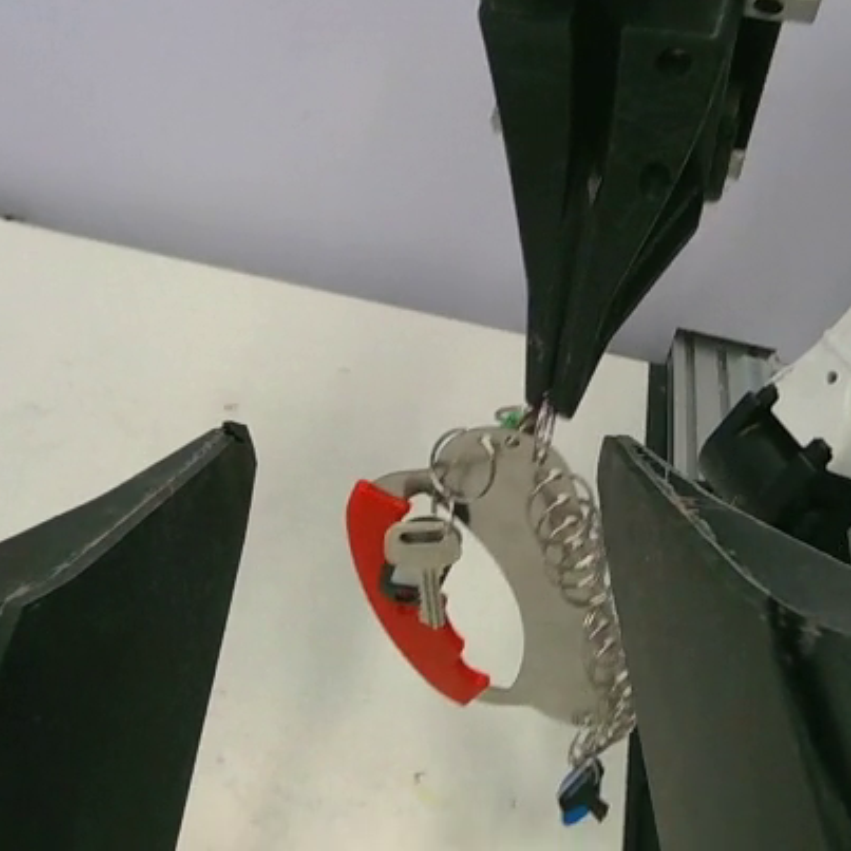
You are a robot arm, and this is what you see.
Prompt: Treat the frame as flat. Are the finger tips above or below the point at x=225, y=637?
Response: above

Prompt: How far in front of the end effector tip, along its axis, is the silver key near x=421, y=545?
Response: 4.2 centimeters

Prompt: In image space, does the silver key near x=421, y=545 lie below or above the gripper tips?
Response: below

